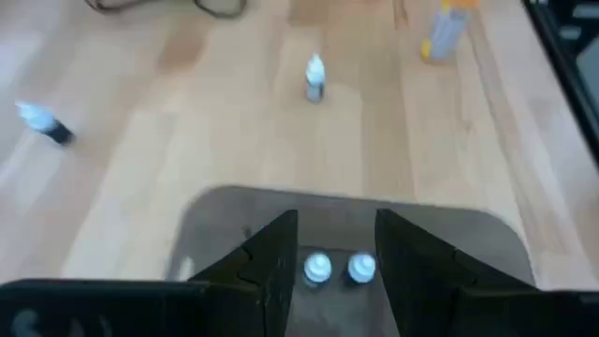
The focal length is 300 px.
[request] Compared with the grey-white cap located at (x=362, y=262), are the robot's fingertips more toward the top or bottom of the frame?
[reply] The robot's fingertips are nearer the top of the frame than the grey-white cap located at (x=362, y=262).
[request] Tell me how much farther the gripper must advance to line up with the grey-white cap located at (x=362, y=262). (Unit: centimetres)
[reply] Approximately 8.3cm.
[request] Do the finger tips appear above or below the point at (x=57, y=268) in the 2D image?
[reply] In the 2D image, the finger tips are above the point at (x=57, y=268).
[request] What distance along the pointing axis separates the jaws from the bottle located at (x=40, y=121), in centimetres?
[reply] Estimated 16.4cm.
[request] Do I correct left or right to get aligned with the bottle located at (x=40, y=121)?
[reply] Left.
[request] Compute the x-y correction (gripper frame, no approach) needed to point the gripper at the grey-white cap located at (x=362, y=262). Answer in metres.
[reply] Go 0.032m right and 0.078m down.
